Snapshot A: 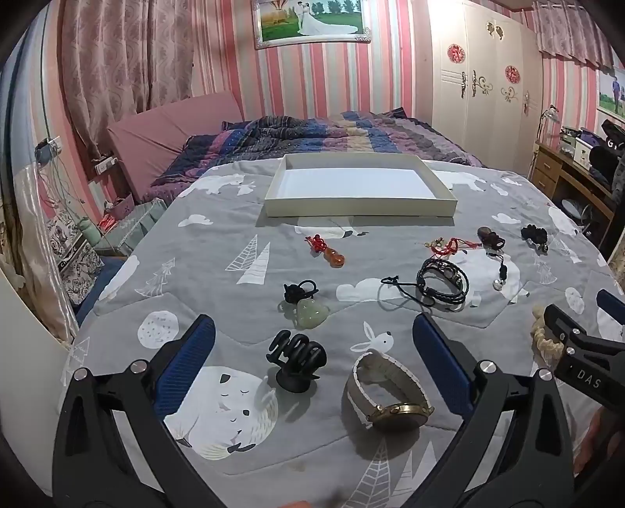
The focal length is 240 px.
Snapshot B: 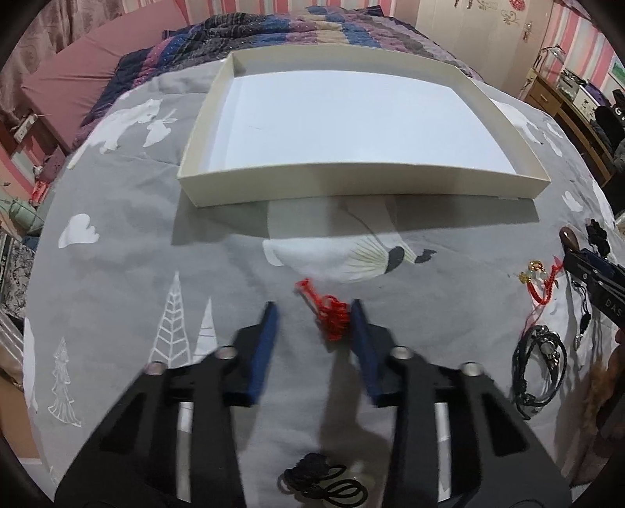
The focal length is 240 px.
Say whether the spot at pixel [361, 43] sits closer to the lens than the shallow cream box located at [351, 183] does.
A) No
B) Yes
A
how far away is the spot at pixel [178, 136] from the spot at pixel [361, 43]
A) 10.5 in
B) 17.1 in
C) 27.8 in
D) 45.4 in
D
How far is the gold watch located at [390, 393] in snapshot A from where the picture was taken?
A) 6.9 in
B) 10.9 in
A
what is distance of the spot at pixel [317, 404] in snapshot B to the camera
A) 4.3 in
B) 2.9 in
A
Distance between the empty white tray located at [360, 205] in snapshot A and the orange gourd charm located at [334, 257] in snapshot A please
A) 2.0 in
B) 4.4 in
B
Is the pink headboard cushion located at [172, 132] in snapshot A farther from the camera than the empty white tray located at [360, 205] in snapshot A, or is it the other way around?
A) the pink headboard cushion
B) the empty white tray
A
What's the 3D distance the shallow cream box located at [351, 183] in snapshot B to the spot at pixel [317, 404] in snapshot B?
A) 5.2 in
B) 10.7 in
A
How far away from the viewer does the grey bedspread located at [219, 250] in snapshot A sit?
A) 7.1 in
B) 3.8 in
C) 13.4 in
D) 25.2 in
C
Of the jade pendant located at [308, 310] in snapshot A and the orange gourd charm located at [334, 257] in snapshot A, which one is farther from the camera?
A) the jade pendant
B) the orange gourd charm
B
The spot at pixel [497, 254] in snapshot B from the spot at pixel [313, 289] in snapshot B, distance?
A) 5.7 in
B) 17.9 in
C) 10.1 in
A
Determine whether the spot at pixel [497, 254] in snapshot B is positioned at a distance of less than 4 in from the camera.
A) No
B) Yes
A
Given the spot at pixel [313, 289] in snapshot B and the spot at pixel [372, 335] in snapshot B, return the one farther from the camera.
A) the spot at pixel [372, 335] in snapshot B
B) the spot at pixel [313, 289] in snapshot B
B
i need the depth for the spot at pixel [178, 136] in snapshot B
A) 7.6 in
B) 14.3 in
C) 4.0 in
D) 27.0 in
A
